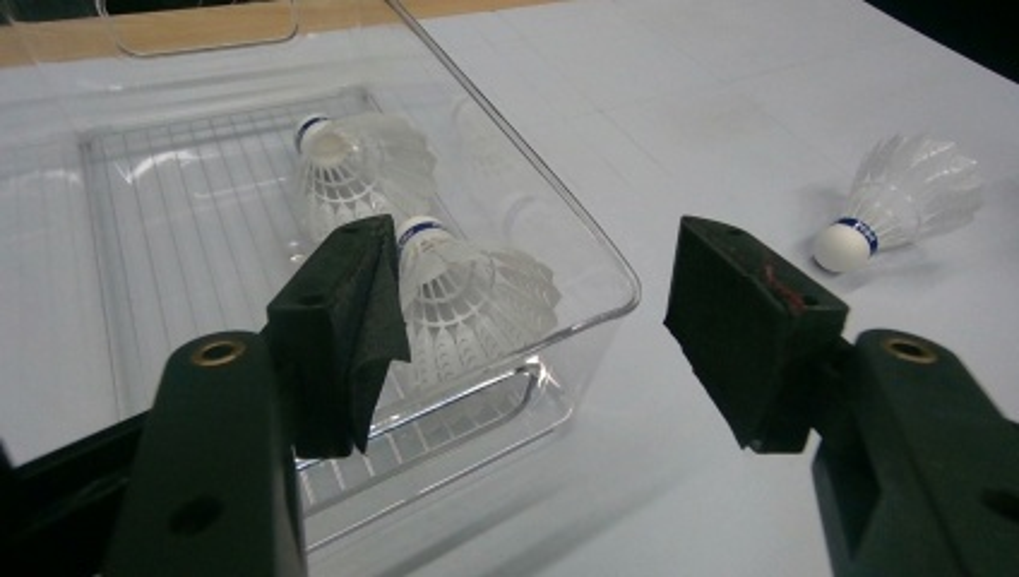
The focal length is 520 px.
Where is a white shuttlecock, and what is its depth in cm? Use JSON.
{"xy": [914, 193], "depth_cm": 26.5}
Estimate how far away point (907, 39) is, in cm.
49.7
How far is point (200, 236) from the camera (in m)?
0.24
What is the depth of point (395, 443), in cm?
18.7
